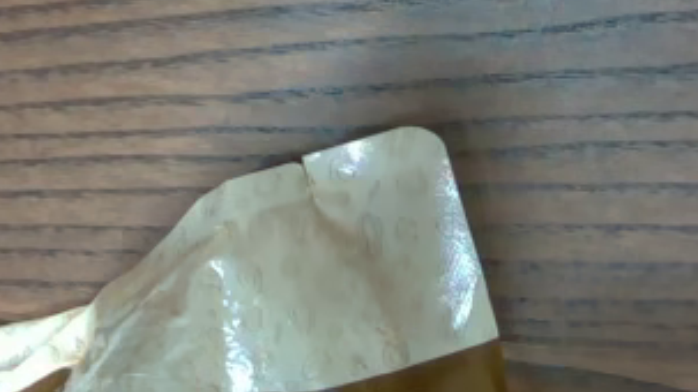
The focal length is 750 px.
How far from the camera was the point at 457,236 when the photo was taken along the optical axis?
14.5 cm

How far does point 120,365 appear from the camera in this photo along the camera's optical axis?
15.0 centimetres

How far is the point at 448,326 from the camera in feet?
0.470

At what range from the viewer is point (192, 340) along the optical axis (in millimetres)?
146

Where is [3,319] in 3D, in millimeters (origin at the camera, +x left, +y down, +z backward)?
(86, 31, -187)

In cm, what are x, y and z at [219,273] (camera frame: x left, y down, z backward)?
(2.5, 1.5, -14.5)

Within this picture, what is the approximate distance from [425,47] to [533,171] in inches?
1.44

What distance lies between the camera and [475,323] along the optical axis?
5.67 inches

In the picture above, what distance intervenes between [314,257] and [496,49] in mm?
62

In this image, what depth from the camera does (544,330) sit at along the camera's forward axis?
0.559ft

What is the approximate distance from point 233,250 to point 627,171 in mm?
87

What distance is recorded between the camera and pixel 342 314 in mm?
143

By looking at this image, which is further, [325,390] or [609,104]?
[609,104]

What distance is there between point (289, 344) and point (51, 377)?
0.227ft

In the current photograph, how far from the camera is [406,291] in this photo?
14.3 cm

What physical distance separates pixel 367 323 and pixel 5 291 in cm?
9.9

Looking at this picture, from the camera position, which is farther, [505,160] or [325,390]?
[505,160]

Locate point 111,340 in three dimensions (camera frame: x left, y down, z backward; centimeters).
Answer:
(4.9, 2.9, -15.5)

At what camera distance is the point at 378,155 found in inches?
5.75

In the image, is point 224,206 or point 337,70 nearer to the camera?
point 224,206
